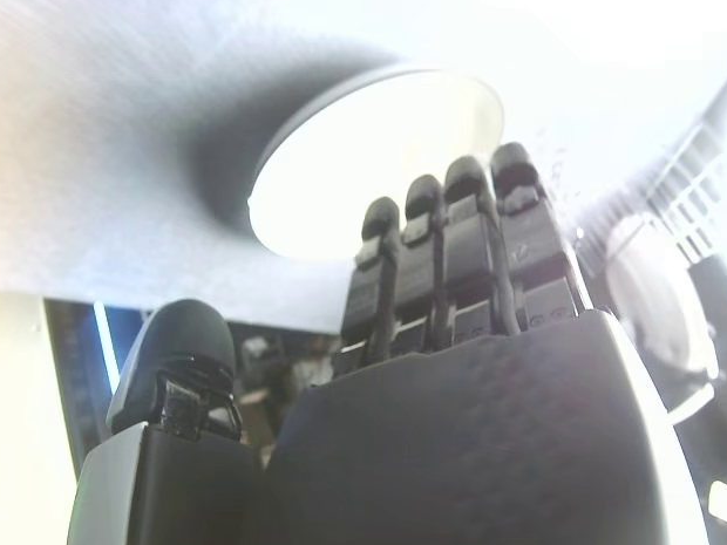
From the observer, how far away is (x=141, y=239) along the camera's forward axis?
262 mm

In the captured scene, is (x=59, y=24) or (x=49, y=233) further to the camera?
(x=49, y=233)

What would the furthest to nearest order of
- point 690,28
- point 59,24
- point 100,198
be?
point 690,28
point 100,198
point 59,24

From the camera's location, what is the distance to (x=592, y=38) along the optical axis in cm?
27.0

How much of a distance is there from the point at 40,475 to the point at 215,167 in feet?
1.383

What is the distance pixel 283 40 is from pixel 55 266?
0.196 meters

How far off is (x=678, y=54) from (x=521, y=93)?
0.592 ft

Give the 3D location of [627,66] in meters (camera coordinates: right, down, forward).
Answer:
(0.223, -0.175, 0.317)

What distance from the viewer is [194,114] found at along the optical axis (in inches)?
7.88

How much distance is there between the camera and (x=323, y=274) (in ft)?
1.397

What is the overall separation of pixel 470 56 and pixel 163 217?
21.6 cm

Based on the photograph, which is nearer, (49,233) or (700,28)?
(49,233)

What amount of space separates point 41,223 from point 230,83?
0.129m

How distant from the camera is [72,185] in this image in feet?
0.675

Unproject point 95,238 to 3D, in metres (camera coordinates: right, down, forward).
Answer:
(-0.161, -0.020, 0.244)

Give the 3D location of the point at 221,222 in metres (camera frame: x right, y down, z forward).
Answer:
(-0.099, -0.035, 0.279)

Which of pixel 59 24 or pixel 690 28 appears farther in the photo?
pixel 690 28

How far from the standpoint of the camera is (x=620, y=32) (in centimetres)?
27.6

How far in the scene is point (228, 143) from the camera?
0.734 feet

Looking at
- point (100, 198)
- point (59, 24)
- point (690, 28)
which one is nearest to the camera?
point (59, 24)

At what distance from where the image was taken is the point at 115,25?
15.4 centimetres

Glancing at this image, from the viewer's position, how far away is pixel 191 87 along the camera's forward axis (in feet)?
0.615
